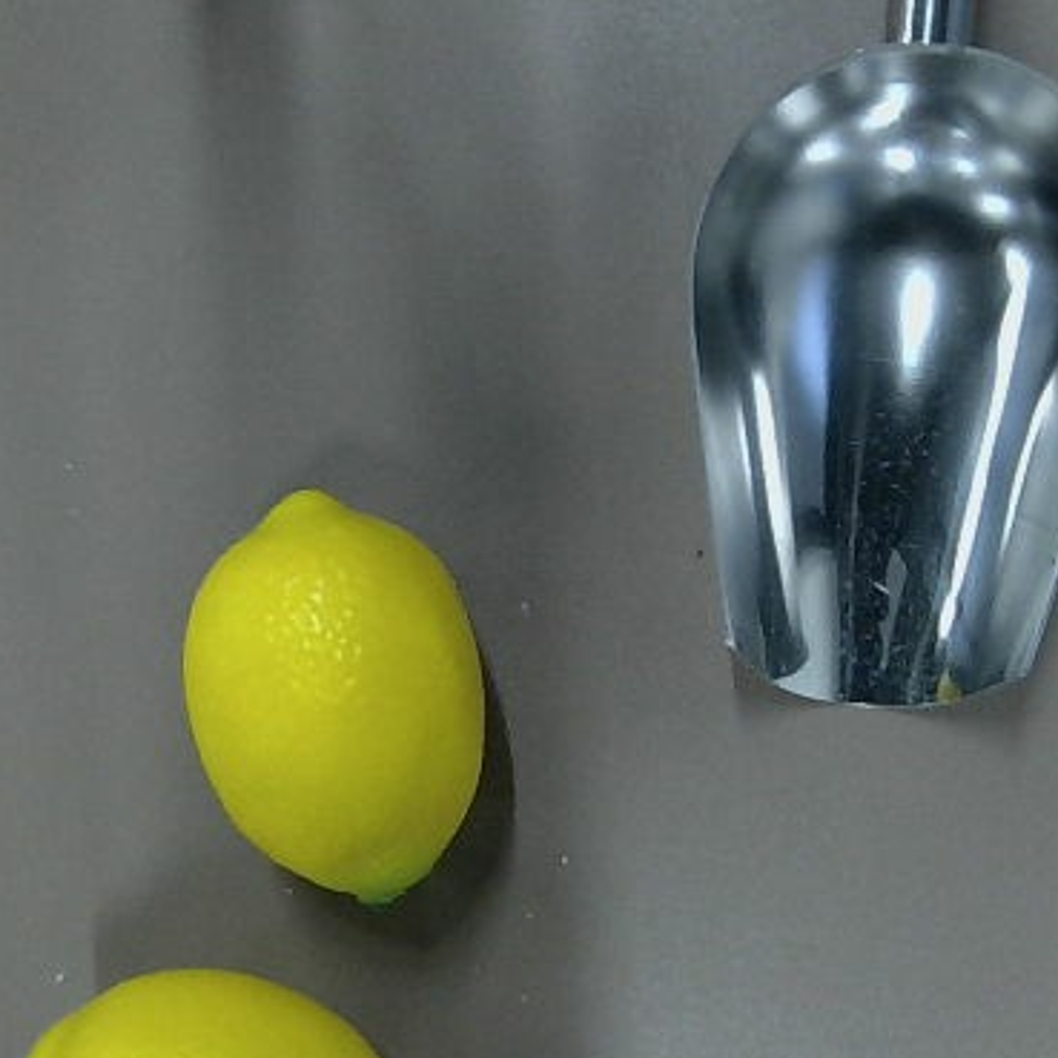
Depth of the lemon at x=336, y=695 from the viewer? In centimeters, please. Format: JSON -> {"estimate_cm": 27.5}
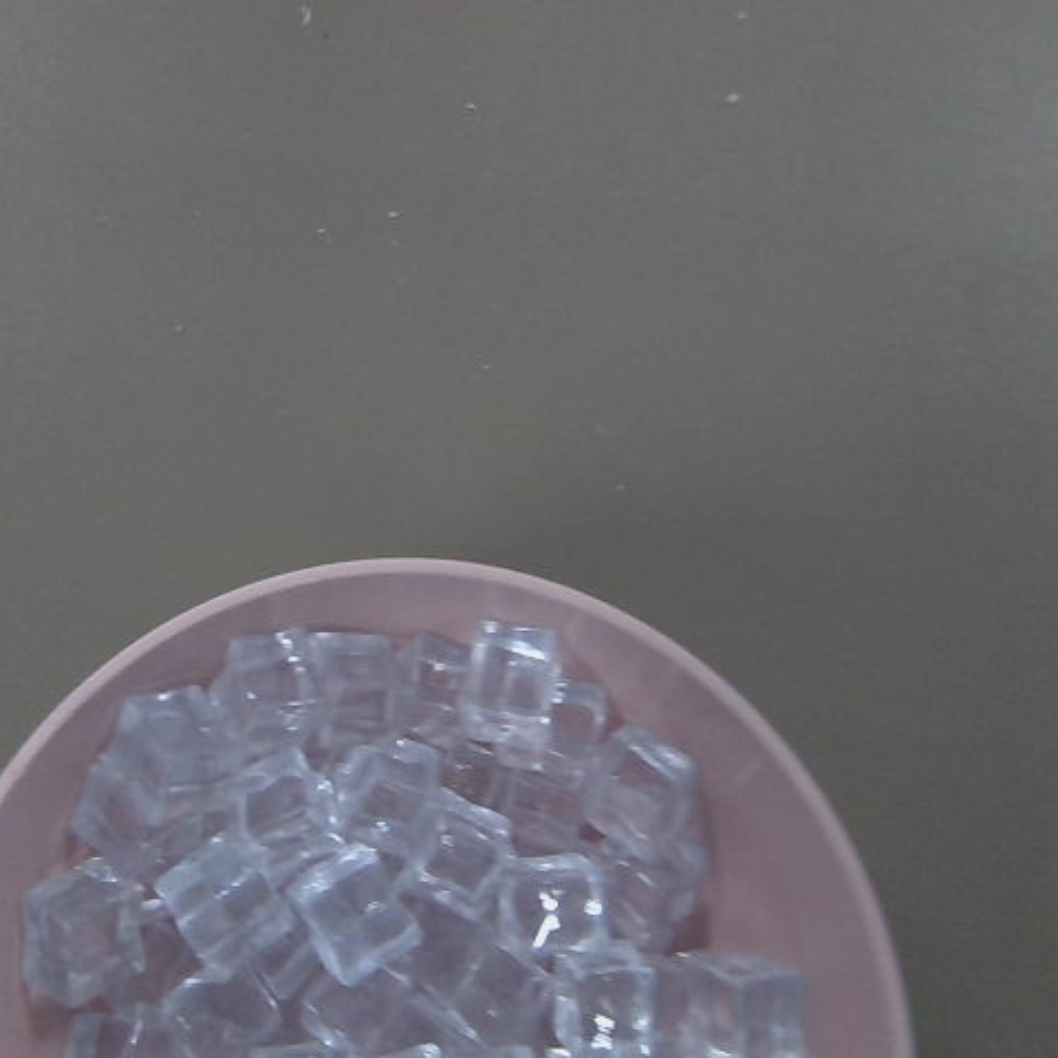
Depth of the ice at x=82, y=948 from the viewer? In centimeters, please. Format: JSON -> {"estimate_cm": 23.1}
